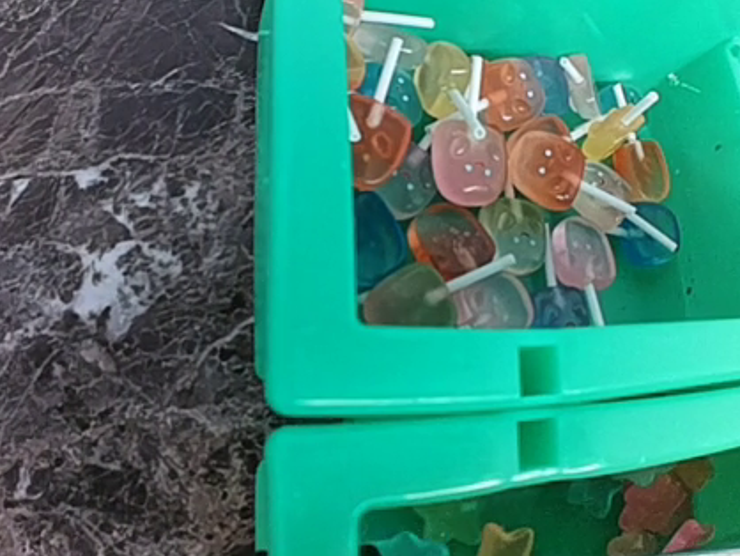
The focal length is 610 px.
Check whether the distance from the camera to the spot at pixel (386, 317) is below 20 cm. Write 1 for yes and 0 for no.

1

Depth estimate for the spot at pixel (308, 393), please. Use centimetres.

Roughly 6.8 cm from the viewpoint.

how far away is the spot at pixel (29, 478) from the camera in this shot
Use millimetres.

The camera is 145 mm from the spot at pixel (29, 478).

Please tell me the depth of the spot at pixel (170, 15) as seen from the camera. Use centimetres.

Roughly 18.4 cm.

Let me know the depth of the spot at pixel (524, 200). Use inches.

6.5 in.

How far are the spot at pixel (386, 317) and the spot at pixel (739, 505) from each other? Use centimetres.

They're about 12.6 cm apart.

